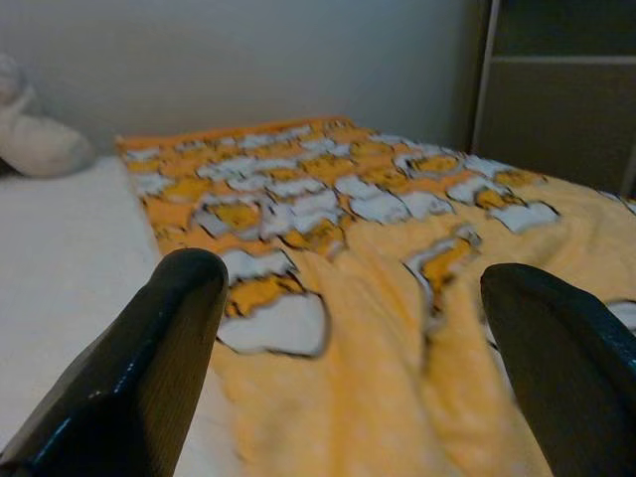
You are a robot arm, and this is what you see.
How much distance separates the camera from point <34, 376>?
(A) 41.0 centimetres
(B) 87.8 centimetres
A
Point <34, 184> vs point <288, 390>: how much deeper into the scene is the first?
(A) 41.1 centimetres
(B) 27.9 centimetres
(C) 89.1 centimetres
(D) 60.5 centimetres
D
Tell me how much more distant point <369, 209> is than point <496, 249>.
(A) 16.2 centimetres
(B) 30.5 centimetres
A
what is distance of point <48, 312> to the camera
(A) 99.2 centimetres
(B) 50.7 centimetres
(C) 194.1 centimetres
B
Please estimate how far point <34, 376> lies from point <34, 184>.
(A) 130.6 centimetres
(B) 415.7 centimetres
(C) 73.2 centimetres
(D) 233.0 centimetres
C
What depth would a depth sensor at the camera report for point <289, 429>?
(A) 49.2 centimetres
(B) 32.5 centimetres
B
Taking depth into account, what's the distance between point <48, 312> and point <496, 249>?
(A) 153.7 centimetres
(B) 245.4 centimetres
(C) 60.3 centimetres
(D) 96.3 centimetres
C
